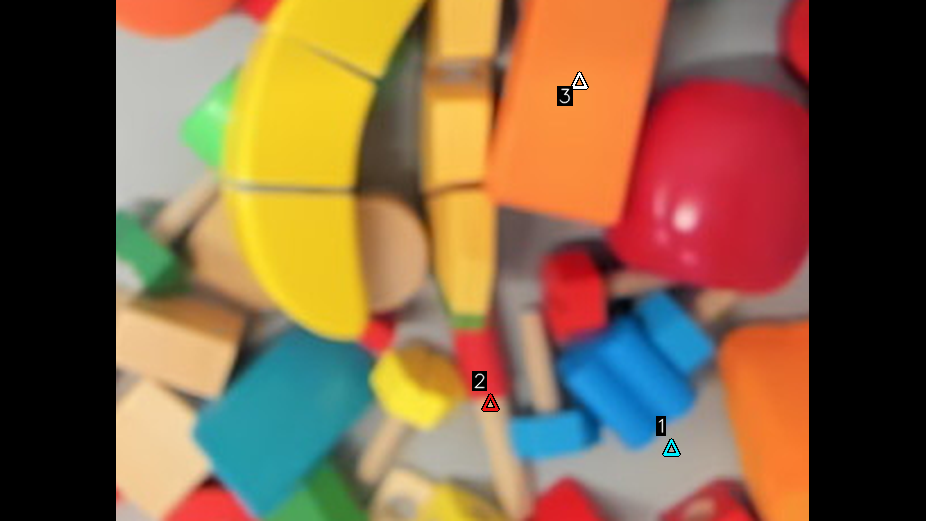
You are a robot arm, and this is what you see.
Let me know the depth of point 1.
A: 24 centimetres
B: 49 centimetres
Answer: B
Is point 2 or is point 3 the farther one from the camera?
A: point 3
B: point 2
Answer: B
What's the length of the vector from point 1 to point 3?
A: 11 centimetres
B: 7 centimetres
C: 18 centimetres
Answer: C
